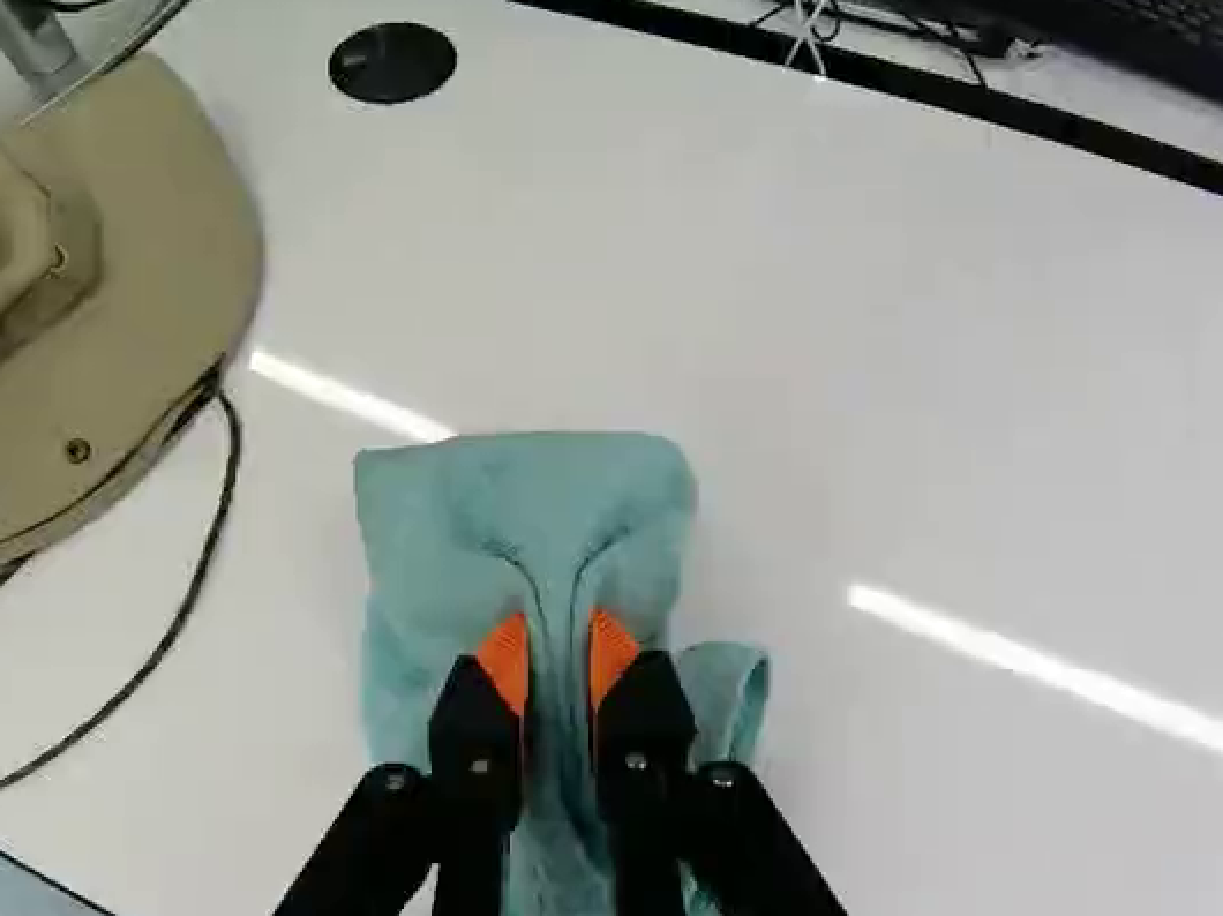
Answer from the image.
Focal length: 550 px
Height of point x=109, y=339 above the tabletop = 2.0 cm
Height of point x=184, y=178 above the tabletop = 2.8 cm
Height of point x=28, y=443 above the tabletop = 1.7 cm
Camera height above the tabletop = 24.8 cm
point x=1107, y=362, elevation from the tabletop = 0.0 cm
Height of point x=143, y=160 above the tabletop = 3.8 cm
